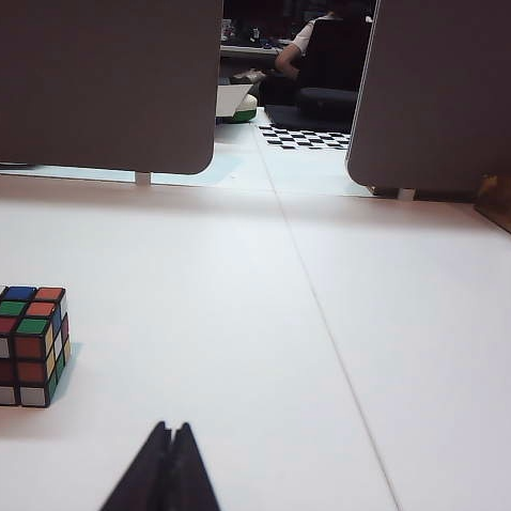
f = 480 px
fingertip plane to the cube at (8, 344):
158 mm.
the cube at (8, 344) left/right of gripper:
Left.
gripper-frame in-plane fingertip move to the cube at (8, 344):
Left by 123 mm, then down by 119 mm.
